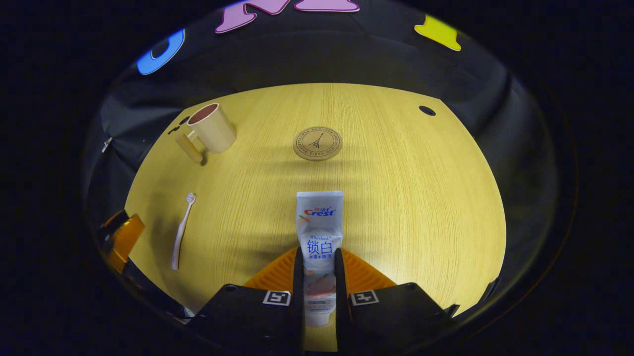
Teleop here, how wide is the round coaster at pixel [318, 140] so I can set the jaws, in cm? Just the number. 9.1
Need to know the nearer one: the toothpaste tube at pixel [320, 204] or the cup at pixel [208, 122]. toothpaste tube
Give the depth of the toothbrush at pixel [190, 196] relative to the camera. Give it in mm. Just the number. 232
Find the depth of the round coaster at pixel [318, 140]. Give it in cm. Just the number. 29.8
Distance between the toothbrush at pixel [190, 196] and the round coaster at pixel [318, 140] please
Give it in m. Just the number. 0.282
